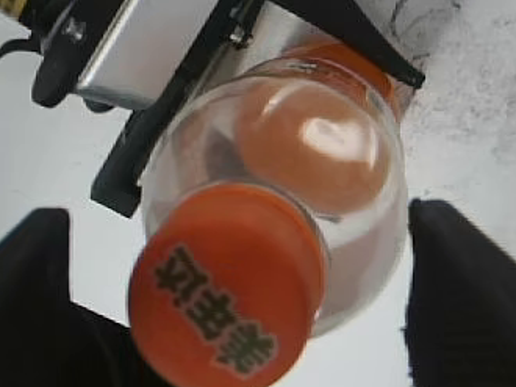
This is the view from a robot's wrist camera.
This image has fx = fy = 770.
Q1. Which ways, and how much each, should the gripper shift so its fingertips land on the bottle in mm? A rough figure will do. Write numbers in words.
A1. six millimetres to the right, eleven millimetres up, four millimetres forward

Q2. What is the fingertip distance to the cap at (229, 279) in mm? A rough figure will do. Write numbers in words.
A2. thirteen millimetres

